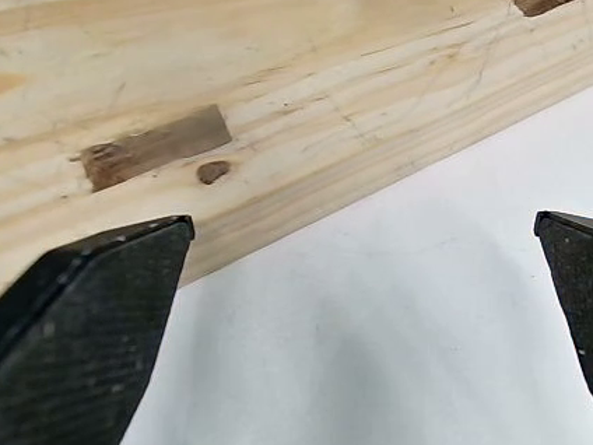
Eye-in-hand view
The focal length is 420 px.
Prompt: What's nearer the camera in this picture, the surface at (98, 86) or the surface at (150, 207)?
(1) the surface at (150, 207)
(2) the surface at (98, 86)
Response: 1

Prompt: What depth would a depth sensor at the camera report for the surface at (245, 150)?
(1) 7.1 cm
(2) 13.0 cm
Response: 2

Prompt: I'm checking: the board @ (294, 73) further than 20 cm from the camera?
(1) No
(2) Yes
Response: 1

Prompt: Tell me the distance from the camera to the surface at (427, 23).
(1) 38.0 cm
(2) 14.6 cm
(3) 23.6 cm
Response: 2

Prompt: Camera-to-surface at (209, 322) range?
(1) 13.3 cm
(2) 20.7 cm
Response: 1

